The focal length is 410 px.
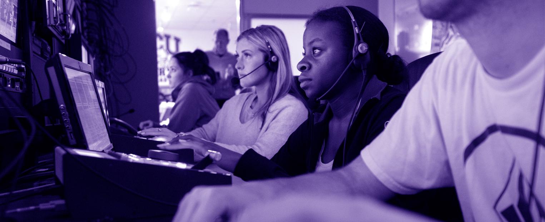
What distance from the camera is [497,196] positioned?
2.03ft

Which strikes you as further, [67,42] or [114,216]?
[67,42]

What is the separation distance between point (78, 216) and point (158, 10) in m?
8.45

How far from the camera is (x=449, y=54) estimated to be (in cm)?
73

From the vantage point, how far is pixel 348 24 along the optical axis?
4.05ft

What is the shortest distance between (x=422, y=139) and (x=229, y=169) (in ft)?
1.85

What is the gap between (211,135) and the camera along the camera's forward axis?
7.22ft

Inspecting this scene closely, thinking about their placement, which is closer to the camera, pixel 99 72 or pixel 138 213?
pixel 138 213

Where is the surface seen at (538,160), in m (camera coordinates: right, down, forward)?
(0.35, 0.06, 0.54)

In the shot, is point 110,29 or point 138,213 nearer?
point 138,213

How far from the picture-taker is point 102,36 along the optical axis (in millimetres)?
3574

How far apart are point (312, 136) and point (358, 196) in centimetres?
100

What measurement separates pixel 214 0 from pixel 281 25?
397 cm

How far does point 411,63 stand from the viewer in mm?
1322

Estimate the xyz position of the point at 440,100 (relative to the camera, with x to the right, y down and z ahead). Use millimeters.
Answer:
(281, -18, 690)

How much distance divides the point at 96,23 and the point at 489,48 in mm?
3559

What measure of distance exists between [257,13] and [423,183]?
12.0ft

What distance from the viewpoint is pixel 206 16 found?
9.41 meters

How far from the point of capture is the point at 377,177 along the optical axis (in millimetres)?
709

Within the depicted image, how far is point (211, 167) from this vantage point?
1337mm

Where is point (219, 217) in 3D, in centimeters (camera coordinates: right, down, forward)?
(-6, 12, 48)

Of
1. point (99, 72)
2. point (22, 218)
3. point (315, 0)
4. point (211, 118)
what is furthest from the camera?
point (315, 0)

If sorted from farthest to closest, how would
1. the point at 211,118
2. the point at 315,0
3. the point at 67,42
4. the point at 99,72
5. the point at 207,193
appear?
the point at 315,0 > the point at 99,72 > the point at 211,118 > the point at 67,42 > the point at 207,193
